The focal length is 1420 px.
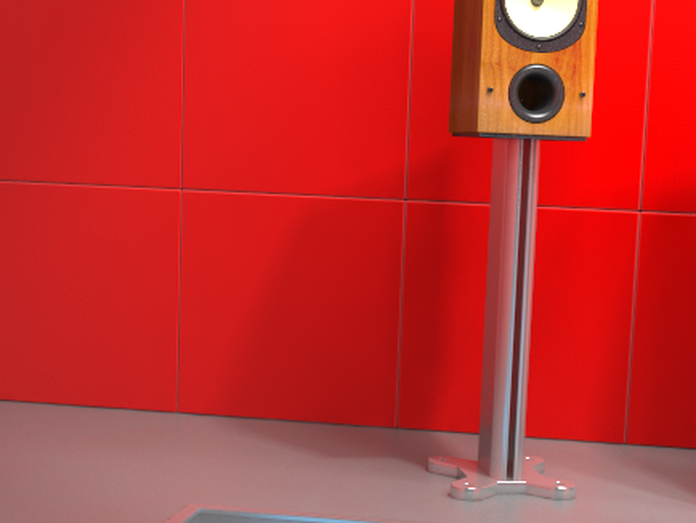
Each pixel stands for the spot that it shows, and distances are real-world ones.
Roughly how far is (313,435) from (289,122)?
0.68m

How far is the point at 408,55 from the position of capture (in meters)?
3.04

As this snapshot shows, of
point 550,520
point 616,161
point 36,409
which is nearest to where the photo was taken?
point 550,520

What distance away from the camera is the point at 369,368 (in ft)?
10.2

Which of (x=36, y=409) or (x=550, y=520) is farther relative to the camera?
(x=36, y=409)

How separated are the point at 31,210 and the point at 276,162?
0.57 meters

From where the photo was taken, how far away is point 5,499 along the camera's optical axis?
2.40 meters

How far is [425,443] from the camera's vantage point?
116 inches

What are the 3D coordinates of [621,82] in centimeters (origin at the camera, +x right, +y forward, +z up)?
(57, 296, 37)

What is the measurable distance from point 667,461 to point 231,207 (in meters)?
1.09

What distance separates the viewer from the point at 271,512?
235 cm

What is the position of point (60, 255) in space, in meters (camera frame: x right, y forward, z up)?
(-0.64, 3.23, 0.01)

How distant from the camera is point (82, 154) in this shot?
3.20 meters

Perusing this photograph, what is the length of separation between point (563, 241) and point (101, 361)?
3.51 feet

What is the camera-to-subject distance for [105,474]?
2.60 metres

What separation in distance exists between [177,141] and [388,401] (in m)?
0.73

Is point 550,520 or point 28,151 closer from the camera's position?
point 550,520

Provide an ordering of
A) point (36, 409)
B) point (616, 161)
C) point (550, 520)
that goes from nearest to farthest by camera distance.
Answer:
point (550, 520) → point (616, 161) → point (36, 409)

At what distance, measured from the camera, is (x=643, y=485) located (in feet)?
8.66

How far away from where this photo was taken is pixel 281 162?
312 cm

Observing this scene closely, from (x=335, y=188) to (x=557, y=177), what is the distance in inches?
18.8

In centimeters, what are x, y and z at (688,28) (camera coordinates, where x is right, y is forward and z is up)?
(70, 292, 48)
